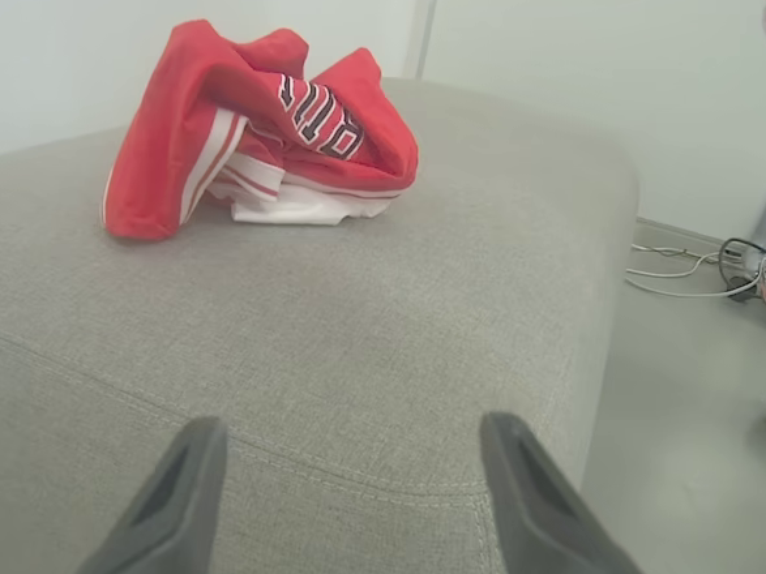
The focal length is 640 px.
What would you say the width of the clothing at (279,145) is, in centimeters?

10.8

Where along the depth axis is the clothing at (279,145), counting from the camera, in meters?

0.416

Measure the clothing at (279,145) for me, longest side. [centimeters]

17.9

